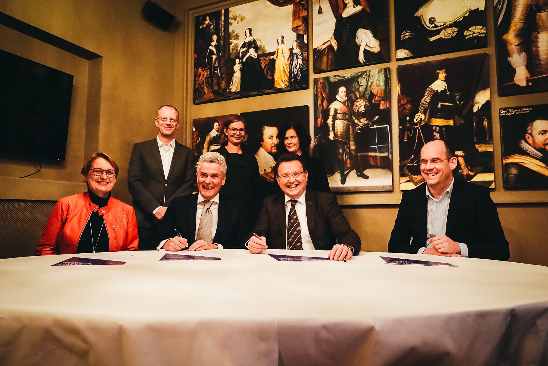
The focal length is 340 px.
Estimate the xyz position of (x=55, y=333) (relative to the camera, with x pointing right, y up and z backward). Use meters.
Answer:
(-0.46, -0.31, -0.71)

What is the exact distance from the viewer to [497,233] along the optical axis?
2174 mm

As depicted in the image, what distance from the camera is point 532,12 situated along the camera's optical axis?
3.26 m

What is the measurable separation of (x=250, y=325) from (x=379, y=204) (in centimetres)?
332

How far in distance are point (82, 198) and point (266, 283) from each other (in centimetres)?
196

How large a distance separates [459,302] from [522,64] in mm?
3487

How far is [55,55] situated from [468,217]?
4.17m

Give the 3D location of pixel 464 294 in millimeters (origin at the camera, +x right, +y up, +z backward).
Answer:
(497, -292, -881)

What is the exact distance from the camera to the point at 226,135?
3.77 m

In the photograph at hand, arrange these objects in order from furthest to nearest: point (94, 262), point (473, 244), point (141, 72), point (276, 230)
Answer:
1. point (141, 72)
2. point (276, 230)
3. point (473, 244)
4. point (94, 262)

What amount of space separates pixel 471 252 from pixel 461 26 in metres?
2.71

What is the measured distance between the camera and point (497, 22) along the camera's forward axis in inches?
134

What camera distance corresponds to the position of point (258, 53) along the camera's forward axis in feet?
14.7

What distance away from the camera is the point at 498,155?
3.33m

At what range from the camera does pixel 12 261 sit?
148cm

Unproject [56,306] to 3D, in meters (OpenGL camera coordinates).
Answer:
(-0.48, -0.27, -0.75)

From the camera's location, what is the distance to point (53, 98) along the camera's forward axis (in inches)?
134

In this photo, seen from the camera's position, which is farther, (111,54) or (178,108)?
(178,108)

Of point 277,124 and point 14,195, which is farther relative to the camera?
point 277,124

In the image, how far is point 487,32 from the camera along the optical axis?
136 inches

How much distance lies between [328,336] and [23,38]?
4.03 m

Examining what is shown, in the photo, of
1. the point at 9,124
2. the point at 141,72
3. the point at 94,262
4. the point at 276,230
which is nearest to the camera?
the point at 94,262

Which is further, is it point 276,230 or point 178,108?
point 178,108
